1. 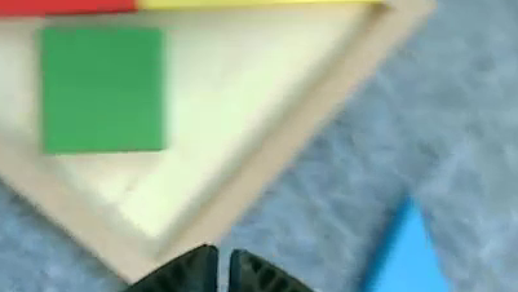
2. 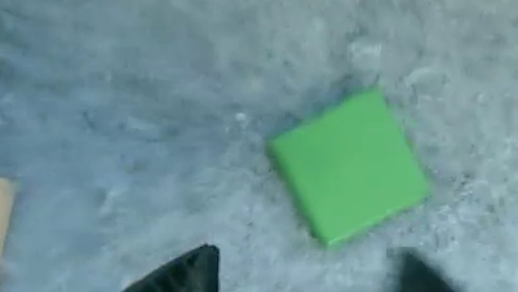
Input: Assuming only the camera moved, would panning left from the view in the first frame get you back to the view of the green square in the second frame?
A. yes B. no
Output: A
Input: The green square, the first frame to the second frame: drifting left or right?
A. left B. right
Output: B
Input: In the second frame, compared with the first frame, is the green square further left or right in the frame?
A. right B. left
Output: A
